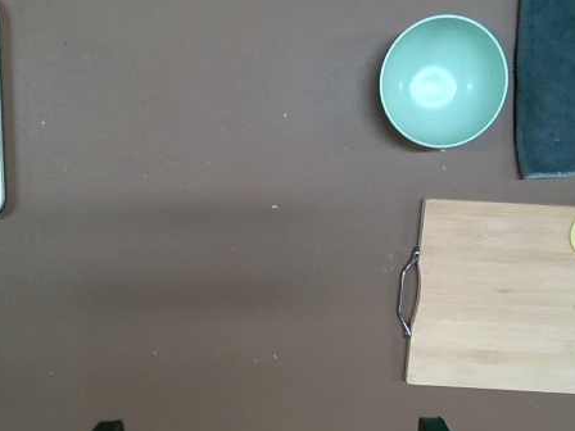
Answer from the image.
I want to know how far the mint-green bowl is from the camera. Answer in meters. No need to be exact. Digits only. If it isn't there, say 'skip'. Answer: 0.56
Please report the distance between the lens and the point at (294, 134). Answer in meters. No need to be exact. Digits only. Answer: 0.59
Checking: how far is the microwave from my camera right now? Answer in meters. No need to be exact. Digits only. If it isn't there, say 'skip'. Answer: skip
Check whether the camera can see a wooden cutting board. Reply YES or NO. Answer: YES
